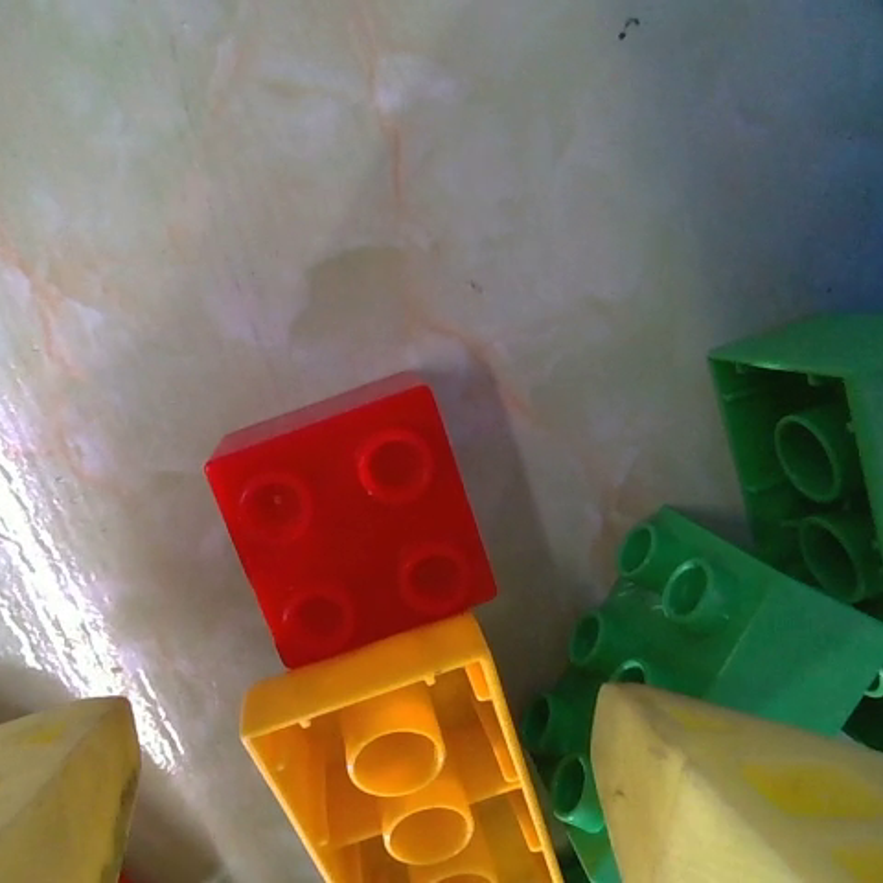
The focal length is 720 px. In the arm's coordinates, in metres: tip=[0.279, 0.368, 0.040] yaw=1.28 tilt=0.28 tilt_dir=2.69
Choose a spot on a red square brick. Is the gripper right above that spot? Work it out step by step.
Red square brick: pixel (348, 516)
Going straight down, the gripper lands at: (364, 723)
Error right in the image: about -0.001 m
Error up in the image: about 0.027 m
Image right, in the arm's axes = (cos(yaw), sin(yaw)) = (cos(1.28), sin(1.28)) = (0.287, 0.958)
Image up, in the arm's axes = (-sin(yaw), cos(yaw)) = (-0.958, 0.287)
Move = error right * image right + error up * image up = -0.001 * (0.287, 0.958) + 0.027 * (-0.958, 0.287) = (-0.026, 0.007) m
Goal = tip + move = (0.279, 0.368) + (-0.026, 0.007) = (0.253, 0.375) m
Distance to move = sqrt((-0.026)^2 + 0.007^2) = 0.027 m
Lined up (within 0.02 m)? 0.027 >= 0.02, so no
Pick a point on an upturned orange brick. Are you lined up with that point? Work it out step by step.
Upturned orange brick: pixel (403, 762)
Going straight down, the gripper lands at: (364, 723)
Error right in the image: about 0.005 m
Error up in the image: about -0.007 m
Image right, in the arm's axes = (cos(yaw), sin(yaw)) = (cos(1.28), sin(1.28)) = (0.287, 0.958)
Image up, in the arm's axes = (-sin(yaw), cos(yaw)) = (-0.958, 0.287)
Move = error right * image right + error up * image up = 0.005 * (0.287, 0.958) + (-0.007) * (-0.958, 0.287) = (0.008, 0.003) m
Goal = tip + move = (0.279, 0.368) + (0.008, 0.003) = (0.287, 0.371) m
Distance to move = sqrt(0.008^2 + 0.003^2) = 0.009 m
Lined up (within 0.02 m)? 0.009 < 0.02, so yes
